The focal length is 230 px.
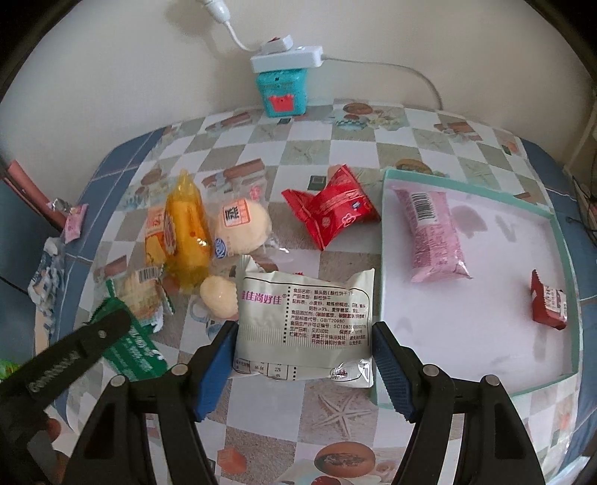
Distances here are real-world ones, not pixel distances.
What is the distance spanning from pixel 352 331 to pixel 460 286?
6.52 inches

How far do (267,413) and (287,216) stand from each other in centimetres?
20.4

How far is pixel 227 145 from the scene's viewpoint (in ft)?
1.094

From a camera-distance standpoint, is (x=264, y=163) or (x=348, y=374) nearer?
(x=348, y=374)

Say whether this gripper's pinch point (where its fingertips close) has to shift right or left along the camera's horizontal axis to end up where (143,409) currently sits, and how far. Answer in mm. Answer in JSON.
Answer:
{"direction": "left", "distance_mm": 58}

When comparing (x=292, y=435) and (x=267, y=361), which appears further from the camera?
(x=292, y=435)

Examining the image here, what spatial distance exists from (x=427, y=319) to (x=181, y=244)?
238mm

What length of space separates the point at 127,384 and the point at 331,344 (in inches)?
3.47

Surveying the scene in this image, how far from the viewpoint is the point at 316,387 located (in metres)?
0.177

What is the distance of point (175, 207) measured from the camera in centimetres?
19.6

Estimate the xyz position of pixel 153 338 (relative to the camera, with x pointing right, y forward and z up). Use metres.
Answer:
(-0.169, 0.211, -0.085)

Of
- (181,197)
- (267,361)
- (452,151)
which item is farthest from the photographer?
(452,151)

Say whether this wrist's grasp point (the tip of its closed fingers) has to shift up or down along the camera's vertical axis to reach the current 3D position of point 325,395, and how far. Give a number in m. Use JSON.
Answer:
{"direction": "down", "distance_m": 0.077}

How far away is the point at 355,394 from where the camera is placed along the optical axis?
0.557 ft

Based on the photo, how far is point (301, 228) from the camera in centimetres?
24.4

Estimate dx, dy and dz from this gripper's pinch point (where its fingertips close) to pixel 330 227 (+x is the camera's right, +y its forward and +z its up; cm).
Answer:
(2.4, 7.8, 6.9)

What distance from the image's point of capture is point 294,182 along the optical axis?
273 mm

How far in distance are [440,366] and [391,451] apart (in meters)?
0.090

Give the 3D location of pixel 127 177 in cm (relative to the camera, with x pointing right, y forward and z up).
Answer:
(-37.3, 35.8, 18.3)

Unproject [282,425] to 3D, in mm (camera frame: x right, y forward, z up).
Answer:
(-18, 165, -142)

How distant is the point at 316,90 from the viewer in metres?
0.354

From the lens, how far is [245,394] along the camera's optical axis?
0.180 m

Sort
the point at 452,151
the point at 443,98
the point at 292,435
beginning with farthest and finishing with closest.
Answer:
the point at 443,98 → the point at 452,151 → the point at 292,435

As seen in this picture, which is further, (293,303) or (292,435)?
(292,435)

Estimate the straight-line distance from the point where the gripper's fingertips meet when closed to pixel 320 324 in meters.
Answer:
0.030

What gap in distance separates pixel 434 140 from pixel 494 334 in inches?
11.81

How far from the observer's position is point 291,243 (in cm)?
23.8
